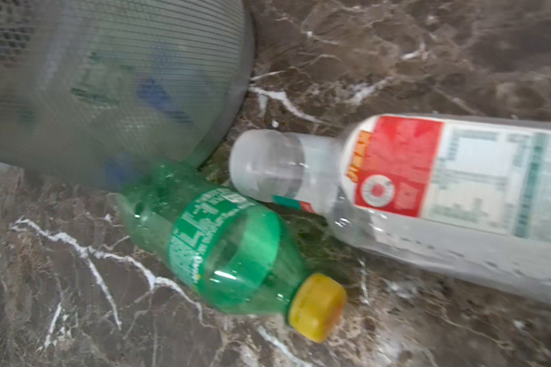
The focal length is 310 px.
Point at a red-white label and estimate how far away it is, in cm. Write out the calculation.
Pixel: (393, 173)
Edge pixels: (384, 211), (403, 118)
Apparent size = sqrt((403 - 384)^2 + (211 - 118)^2) = 95 px
Real size: about 4.0 cm
Distance = focal length * real size / apparent size = 310 * 4.0 / 95 = 13.1 cm
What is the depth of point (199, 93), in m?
0.224
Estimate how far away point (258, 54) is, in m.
0.263
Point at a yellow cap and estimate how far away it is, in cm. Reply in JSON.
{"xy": [319, 300], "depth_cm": 14.9}
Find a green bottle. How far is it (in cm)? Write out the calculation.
Pixel: (227, 246)
Edge pixels: (199, 294), (267, 208)
Apparent size = sqrt((267 - 199)^2 + (294 - 208)^2) = 110 px
Real size: about 5.7 cm
Distance = focal length * real size / apparent size = 310 * 5.7 / 110 = 16.1 cm
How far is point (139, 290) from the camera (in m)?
0.258
